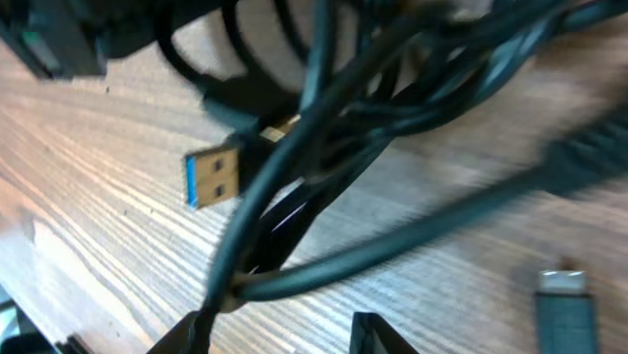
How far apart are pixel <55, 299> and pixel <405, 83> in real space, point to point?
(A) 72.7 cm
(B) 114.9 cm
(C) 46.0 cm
C
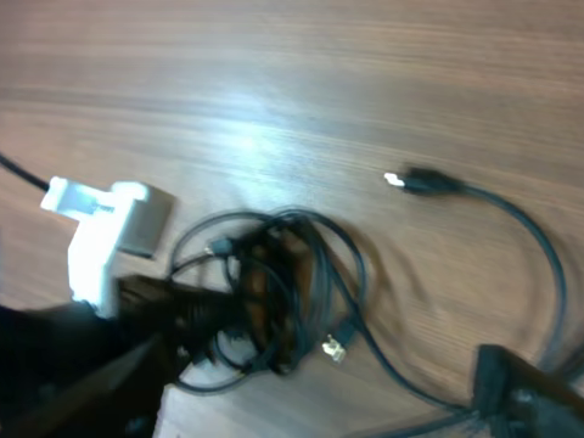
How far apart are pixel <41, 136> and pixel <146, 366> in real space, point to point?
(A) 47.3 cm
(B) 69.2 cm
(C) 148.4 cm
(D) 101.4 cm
A
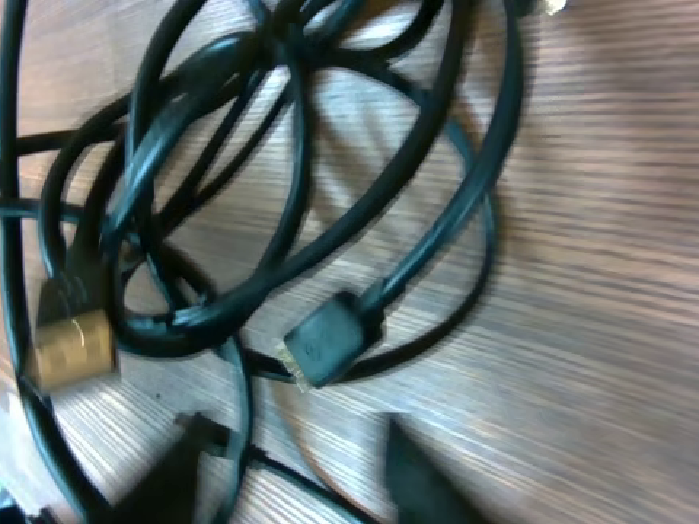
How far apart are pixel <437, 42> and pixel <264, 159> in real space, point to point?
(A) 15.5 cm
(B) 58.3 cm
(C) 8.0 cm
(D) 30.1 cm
C
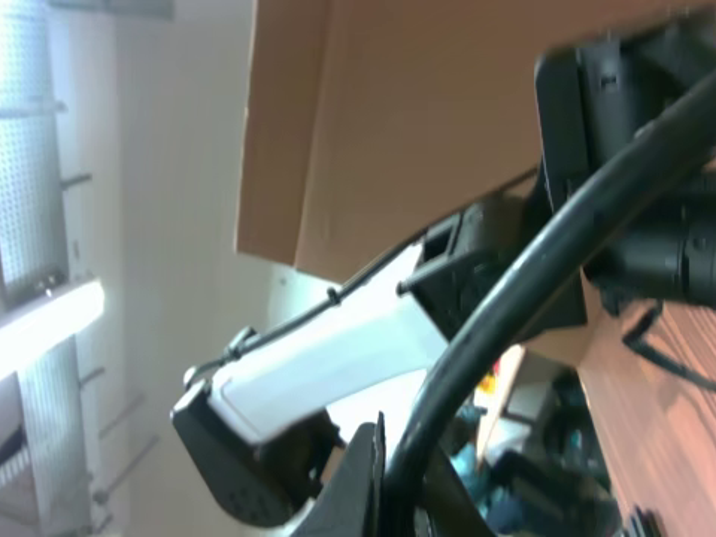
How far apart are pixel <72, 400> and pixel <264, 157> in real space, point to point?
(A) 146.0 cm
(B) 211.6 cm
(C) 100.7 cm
B
